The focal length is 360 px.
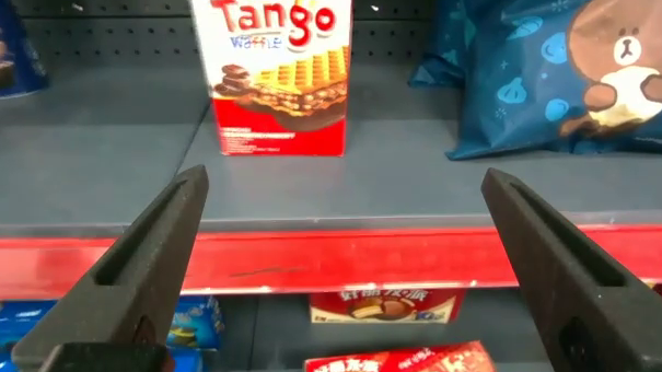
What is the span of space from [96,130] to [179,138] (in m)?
0.08

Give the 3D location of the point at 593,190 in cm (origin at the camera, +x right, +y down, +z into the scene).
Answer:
(18.2, 0.3, 24.8)

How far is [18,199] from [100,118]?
0.392 feet

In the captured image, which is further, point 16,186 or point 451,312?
point 451,312

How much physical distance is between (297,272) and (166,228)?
145 millimetres

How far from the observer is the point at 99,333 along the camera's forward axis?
0.06 metres

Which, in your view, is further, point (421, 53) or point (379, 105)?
point (421, 53)

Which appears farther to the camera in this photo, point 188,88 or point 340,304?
point 340,304

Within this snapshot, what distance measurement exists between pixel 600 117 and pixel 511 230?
20.2 centimetres

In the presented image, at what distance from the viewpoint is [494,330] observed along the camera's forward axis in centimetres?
61.1

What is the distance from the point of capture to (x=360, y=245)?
0.733 feet

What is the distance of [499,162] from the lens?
27.5cm

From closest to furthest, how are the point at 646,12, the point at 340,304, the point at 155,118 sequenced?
the point at 646,12
the point at 155,118
the point at 340,304

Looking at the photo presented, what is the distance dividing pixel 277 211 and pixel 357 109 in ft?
0.54

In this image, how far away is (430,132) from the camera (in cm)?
31.1

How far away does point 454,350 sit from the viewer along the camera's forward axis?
18.62 inches

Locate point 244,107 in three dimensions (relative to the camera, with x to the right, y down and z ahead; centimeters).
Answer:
(-6.3, -5.7, 25.6)

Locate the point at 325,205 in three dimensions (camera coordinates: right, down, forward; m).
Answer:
(-0.004, 0.013, 0.235)

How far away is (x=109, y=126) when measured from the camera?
0.32 metres

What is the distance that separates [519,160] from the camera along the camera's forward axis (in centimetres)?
27.8

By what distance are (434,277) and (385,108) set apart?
18.1 centimetres

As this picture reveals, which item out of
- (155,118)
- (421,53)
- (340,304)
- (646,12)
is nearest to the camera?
(646,12)

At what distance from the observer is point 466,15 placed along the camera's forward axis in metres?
0.32
